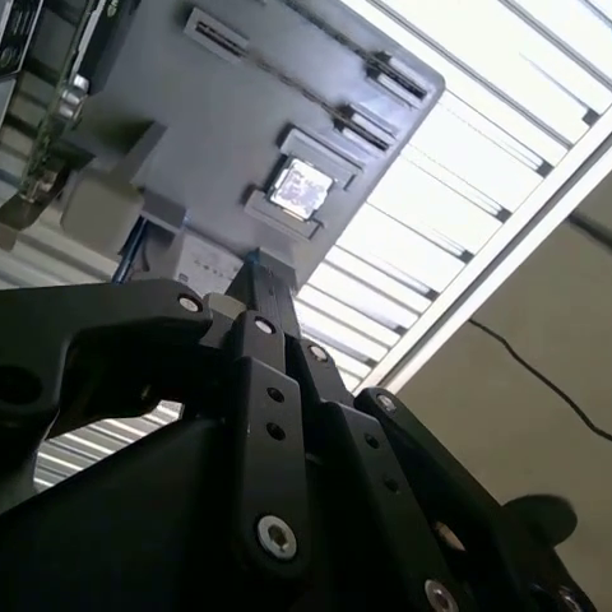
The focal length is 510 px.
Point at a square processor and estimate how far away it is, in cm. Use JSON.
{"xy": [301, 188], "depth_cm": 33.8}
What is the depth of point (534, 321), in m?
1.284
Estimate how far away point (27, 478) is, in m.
0.071
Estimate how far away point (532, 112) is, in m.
0.330
